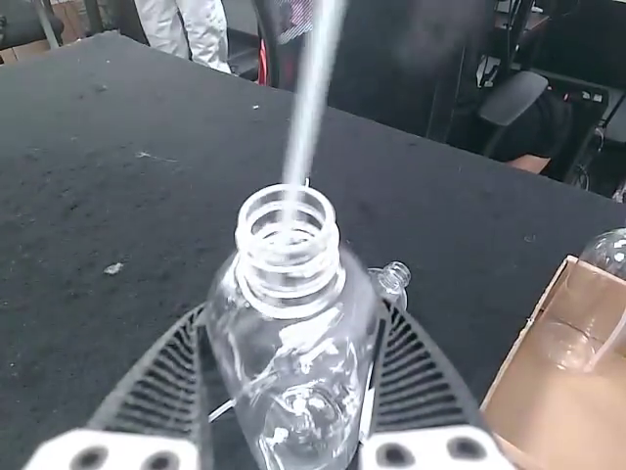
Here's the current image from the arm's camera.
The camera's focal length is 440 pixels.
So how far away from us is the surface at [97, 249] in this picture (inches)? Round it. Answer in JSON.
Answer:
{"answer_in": 14}
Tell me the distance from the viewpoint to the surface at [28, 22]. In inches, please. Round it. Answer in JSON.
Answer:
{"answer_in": 54}
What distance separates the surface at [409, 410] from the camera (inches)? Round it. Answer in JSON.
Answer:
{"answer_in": 3}
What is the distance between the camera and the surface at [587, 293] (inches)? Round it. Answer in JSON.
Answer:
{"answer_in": 12}
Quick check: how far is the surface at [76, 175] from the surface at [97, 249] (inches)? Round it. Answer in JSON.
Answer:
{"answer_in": 4}
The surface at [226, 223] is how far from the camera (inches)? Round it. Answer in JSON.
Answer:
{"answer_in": 15}
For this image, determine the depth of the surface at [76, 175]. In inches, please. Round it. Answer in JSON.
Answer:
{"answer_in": 17}
